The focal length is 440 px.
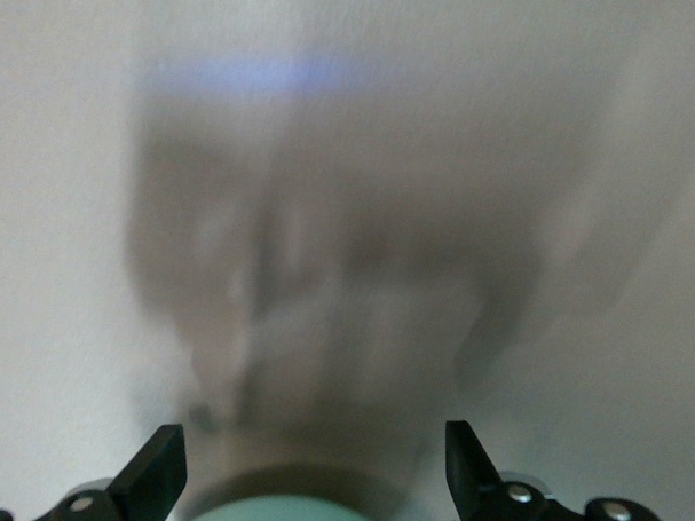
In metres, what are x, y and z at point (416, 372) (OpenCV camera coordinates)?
(0.024, 0.040, 0.156)

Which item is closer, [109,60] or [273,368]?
[109,60]

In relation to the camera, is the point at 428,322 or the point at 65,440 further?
the point at 65,440

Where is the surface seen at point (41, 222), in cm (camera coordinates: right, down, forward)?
(-9.0, -1.1, 12.9)

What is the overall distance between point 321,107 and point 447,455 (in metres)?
0.12

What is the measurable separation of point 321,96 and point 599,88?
0.236ft

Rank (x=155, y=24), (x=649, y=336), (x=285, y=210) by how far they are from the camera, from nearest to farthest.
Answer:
(x=155, y=24) < (x=285, y=210) < (x=649, y=336)

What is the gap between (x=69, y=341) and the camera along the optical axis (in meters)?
0.15

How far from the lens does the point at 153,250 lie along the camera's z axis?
13.4 cm

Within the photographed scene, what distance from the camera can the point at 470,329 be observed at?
0.15m

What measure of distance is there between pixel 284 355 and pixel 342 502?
8.0 cm

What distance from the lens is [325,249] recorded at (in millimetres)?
134

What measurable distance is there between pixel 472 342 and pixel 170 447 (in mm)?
103

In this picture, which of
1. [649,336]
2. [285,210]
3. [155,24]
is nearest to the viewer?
[155,24]

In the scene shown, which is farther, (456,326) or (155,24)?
(456,326)

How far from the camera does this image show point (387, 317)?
145mm

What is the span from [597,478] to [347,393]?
0.11 metres

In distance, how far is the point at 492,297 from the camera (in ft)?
0.47

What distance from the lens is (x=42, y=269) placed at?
0.447 ft

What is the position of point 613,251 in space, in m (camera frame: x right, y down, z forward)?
(0.082, -0.003, 0.135)

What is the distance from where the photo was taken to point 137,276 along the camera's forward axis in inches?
5.42

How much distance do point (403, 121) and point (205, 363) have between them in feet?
0.34

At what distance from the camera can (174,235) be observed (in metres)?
0.13
